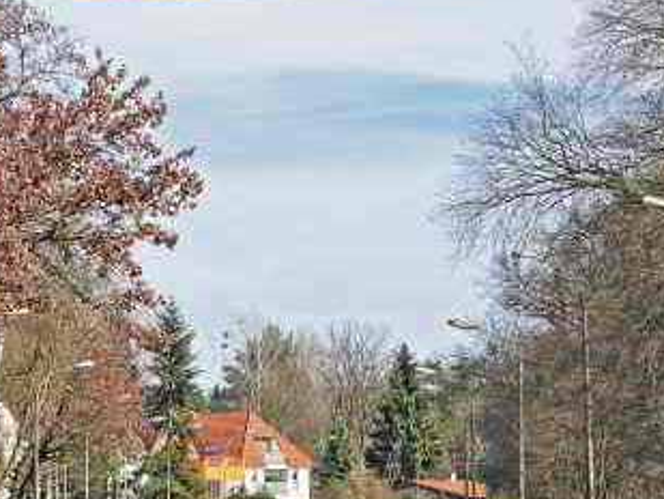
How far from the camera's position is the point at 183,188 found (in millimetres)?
54414

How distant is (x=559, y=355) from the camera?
79242 millimetres

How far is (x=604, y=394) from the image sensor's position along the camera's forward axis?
66596mm

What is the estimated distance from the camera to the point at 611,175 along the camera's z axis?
50.6 m

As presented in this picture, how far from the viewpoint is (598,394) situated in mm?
67469

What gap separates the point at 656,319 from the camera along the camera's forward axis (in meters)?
51.2

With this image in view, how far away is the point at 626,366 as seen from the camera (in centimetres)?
5612

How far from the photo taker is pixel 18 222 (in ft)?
165

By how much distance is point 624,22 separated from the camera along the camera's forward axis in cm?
4906
